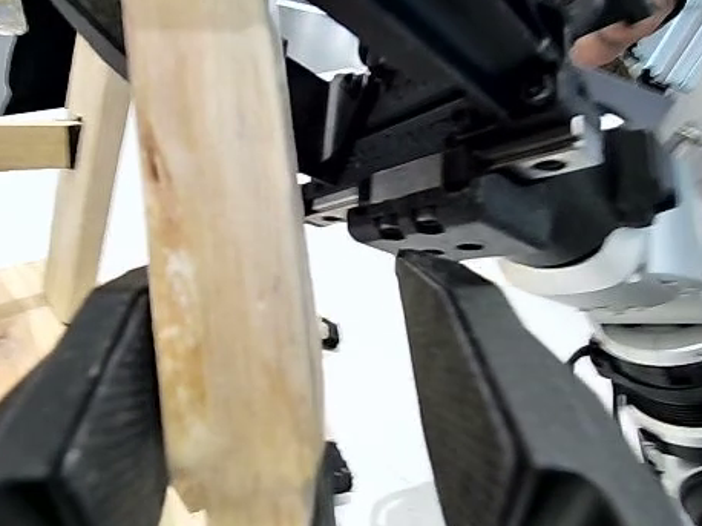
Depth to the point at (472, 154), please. around 11.5 cm
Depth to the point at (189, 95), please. around 6.6 cm
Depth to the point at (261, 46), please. around 7.0 cm
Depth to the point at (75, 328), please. around 6.3 cm
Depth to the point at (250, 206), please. around 6.6 cm
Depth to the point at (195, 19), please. around 6.8 cm
